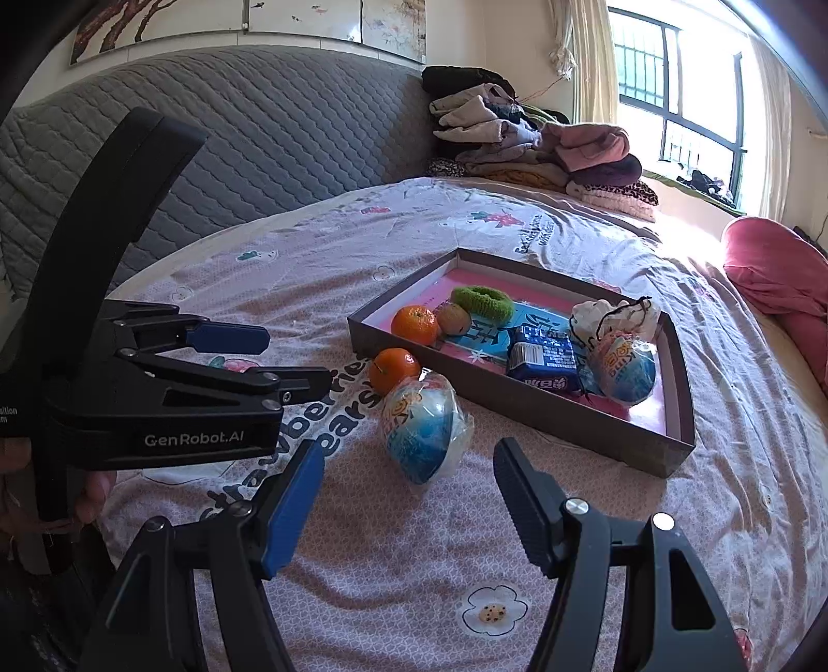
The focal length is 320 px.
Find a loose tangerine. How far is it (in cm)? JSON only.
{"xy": [395, 370], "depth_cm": 23.0}
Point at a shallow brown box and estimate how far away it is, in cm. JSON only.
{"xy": [518, 403], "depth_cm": 21.8}
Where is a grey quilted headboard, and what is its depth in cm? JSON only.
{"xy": [259, 135], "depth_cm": 60.5}
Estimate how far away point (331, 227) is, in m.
0.570
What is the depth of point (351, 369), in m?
0.271
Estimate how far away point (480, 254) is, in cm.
40.8
